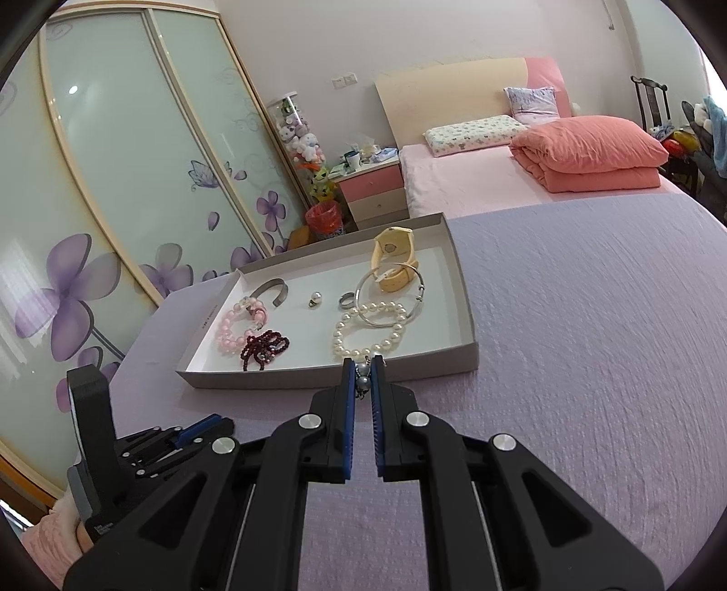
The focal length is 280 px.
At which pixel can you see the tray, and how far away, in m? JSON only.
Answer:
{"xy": [281, 380], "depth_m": 0.233}

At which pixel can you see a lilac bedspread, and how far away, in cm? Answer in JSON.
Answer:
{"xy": [591, 364], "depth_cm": 15.7}

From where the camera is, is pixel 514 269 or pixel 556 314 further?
pixel 514 269

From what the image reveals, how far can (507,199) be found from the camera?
0.936 m

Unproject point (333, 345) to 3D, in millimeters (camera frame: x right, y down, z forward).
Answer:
(-28, 48, 266)

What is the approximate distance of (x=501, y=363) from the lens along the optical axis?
194mm

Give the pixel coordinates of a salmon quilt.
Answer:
(595, 152)

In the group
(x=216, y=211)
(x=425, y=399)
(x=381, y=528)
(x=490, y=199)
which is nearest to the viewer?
(x=381, y=528)

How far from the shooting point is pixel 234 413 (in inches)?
9.72

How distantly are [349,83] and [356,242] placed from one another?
196.3 cm

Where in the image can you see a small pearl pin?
(362,383)

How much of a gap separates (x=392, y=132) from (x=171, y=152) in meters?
1.540

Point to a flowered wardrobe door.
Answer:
[113, 205]

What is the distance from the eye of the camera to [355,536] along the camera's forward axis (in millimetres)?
133

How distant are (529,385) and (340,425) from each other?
16.2cm

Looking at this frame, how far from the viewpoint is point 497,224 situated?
1.087 ft

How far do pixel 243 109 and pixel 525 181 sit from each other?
6.158 feet

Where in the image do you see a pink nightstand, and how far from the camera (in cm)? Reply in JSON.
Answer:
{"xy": [370, 193], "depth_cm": 188.1}

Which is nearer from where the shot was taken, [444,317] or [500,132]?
[444,317]

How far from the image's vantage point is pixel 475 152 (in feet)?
4.544

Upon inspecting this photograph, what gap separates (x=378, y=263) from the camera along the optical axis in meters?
0.320

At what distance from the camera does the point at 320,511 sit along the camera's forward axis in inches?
6.04

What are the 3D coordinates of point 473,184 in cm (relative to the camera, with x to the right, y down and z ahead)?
(49.3, -49.4, 111.4)
